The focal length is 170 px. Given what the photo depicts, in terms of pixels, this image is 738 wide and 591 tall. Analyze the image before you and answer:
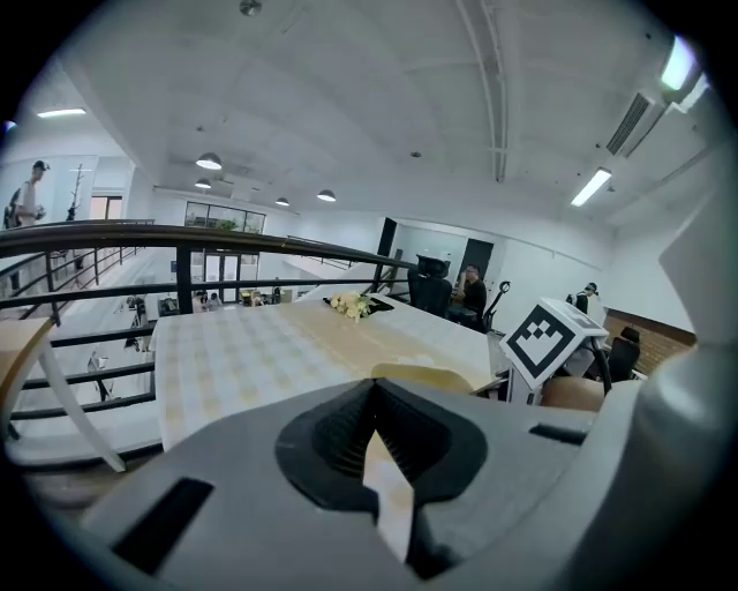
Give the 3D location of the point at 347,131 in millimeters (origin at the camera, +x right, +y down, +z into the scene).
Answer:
(-484, -3370, 2848)

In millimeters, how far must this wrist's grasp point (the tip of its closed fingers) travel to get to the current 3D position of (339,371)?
327

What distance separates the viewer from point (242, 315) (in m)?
0.508

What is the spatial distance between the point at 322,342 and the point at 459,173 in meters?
4.741

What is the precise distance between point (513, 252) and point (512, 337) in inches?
166.43

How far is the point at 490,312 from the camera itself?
90.81 inches

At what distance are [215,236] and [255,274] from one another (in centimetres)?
710.7

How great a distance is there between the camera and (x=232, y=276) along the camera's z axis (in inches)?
232.54

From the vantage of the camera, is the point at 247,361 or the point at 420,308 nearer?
the point at 247,361

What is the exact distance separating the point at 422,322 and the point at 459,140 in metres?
3.765

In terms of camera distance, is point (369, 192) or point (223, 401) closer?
point (223, 401)

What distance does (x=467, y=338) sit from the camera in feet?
2.600

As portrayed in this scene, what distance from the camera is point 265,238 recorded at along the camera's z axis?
0.719 metres

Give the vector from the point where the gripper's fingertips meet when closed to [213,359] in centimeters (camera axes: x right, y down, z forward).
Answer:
(-35.7, 9.6, 18.5)

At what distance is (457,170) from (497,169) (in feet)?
3.346

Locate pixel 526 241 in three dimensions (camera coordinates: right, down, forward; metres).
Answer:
(3.266, -1.062, 2.867)

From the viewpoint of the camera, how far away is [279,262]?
254.11 inches

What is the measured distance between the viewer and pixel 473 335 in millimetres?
865

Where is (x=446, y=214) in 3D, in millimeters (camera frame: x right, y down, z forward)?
(1806, -1862, 3754)

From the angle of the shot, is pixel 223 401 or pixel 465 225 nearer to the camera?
pixel 223 401

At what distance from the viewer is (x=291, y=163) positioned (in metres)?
4.150

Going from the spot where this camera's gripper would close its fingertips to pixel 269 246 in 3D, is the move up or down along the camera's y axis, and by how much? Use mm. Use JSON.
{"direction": "up", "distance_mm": 270}

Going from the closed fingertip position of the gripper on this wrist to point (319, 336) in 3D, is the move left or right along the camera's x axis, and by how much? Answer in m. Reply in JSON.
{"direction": "left", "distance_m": 0.168}

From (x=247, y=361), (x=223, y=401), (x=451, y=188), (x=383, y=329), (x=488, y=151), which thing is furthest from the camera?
(x=451, y=188)

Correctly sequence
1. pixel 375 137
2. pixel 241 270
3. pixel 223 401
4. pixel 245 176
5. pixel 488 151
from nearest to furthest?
pixel 223 401 → pixel 488 151 → pixel 375 137 → pixel 245 176 → pixel 241 270

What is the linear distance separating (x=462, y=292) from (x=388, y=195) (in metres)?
3.517

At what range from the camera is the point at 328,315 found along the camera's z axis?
69.5cm
